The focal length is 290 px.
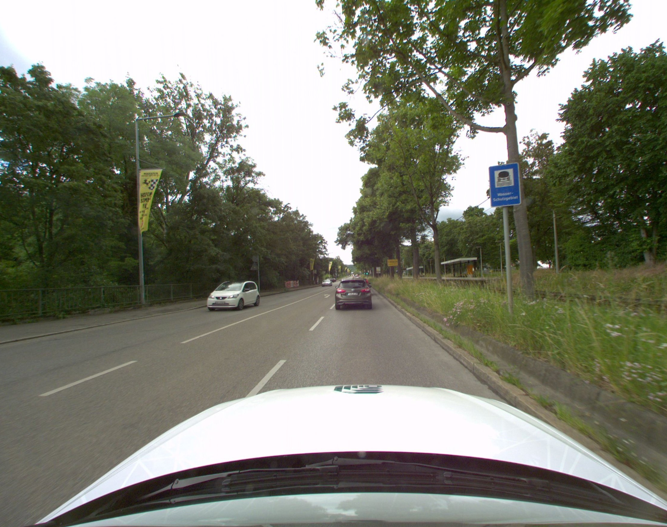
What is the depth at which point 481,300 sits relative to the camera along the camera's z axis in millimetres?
6367

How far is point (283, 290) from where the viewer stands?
36888 millimetres

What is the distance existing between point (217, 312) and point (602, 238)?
82.9 feet

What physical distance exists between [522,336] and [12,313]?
1709cm

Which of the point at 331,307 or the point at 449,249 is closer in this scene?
the point at 331,307

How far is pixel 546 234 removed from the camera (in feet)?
94.8

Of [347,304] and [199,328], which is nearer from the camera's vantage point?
[199,328]

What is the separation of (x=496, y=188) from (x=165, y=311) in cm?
1487

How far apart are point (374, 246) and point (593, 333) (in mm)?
35436

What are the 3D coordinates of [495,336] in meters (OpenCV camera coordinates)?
(2.82, 1.25, 4.80)

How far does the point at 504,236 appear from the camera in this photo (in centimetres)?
3800

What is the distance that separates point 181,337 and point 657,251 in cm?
2426

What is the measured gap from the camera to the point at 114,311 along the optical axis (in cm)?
1466

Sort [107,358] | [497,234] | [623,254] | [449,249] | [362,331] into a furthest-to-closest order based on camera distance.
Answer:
1. [449,249]
2. [497,234]
3. [623,254]
4. [362,331]
5. [107,358]

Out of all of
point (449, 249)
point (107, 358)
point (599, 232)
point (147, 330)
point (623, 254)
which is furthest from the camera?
point (449, 249)

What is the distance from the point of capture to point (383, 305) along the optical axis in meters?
15.3

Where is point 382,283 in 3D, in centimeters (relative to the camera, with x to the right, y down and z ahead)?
(523, 207, 3030)

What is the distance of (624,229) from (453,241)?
1364 inches

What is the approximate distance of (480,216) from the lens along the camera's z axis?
46712mm

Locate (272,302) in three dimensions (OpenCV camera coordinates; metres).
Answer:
(-4.02, 2.58, 19.74)

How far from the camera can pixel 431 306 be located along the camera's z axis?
8.94m

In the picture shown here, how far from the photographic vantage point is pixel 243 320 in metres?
10.6
